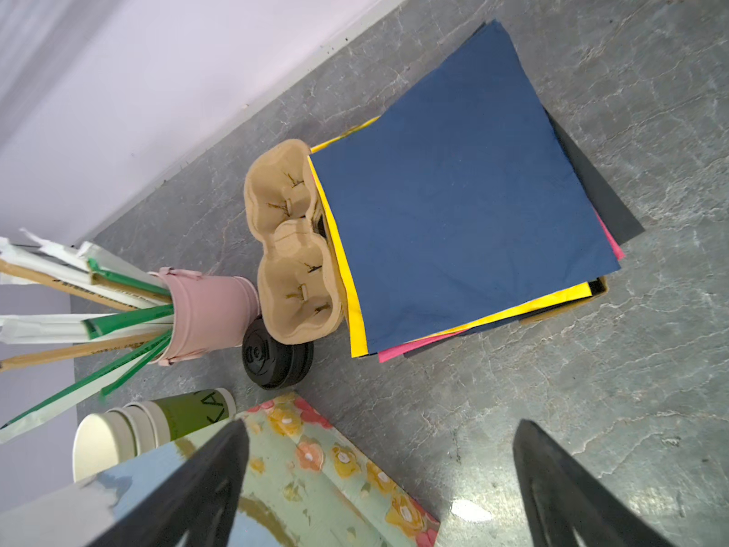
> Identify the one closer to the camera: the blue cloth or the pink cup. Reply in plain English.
That would be the blue cloth.
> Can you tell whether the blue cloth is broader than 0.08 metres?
yep
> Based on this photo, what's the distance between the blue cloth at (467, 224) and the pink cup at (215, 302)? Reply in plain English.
0.297 metres or so.
